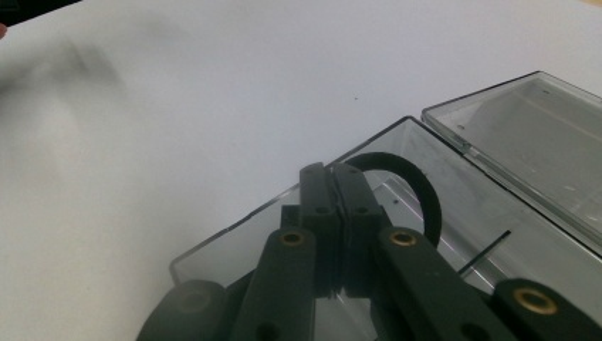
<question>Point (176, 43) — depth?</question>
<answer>around 30.1 cm</answer>
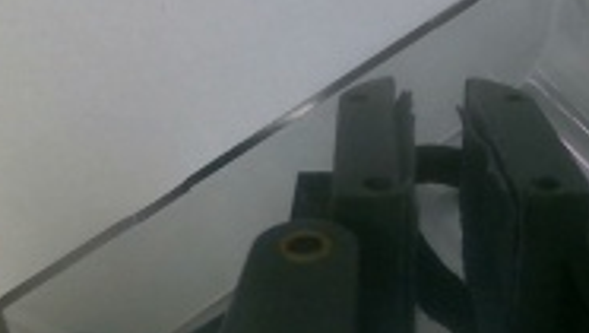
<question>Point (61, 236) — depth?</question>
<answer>around 17.1 cm</answer>
